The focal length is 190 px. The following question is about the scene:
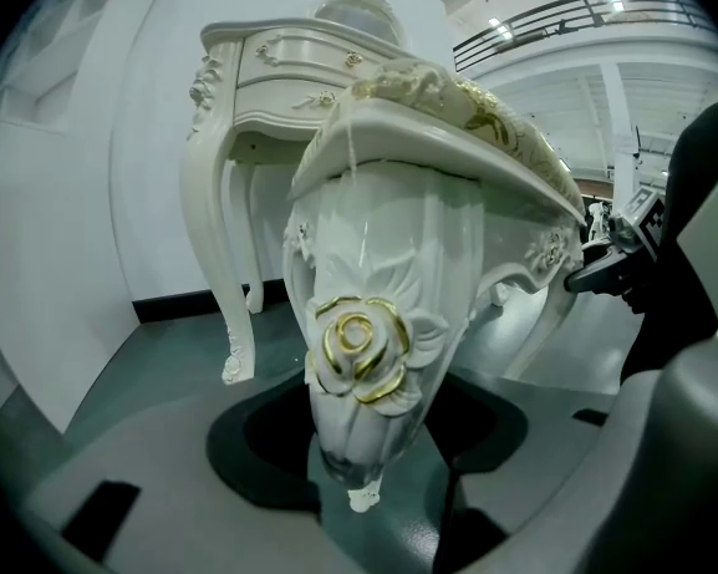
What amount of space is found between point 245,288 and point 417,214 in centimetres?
74.6

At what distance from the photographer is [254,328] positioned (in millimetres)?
569

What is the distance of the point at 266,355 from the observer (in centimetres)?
45.3

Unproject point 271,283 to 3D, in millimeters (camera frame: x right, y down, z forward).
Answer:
(-356, -14, 731)

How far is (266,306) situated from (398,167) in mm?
761

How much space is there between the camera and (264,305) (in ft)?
2.33

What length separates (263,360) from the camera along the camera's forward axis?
0.43 metres

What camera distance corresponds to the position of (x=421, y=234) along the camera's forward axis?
5.9 centimetres

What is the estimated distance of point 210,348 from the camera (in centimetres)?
45.8

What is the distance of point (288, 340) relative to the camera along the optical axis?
1.694 ft

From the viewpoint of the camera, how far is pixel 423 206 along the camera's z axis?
5.8cm

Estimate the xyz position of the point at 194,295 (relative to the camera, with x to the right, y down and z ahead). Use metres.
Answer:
(-0.646, 0.039, 0.609)

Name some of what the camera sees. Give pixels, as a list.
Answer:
- carved gold roses (356,344)
